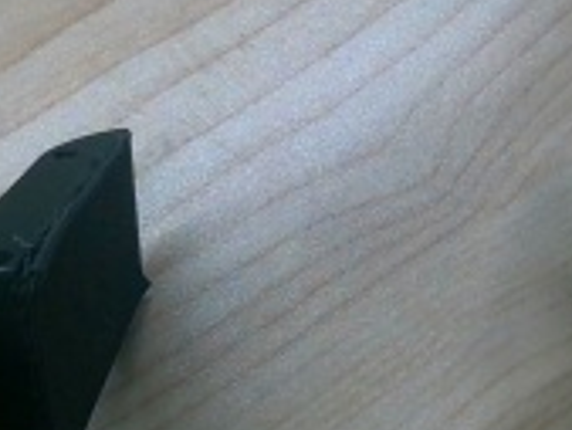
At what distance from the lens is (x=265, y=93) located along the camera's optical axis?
0.12 metres

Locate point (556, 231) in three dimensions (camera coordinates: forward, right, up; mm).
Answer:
(112, 42, -3)

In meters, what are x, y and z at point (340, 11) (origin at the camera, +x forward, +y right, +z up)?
(0.131, 0.010, 0.037)

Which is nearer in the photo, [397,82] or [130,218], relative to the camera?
[130,218]

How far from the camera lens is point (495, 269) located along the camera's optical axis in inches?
4.32

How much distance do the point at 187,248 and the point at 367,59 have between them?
0.04 m

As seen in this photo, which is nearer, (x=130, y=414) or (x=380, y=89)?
(x=130, y=414)

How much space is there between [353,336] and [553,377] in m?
0.03

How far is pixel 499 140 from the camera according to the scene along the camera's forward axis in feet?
0.39

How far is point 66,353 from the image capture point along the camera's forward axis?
0.07 meters

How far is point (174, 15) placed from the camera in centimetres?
13.1

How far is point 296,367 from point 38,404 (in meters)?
0.04

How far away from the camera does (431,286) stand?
10.9 cm

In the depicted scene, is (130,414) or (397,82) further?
(397,82)

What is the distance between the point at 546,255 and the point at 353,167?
1.28 inches

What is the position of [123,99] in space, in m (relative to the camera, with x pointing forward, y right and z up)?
(0.124, -0.027, 0.020)

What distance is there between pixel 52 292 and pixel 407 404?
53 millimetres

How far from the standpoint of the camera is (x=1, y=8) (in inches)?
5.24

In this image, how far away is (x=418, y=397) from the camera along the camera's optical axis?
0.336ft

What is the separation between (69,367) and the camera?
7.6 centimetres
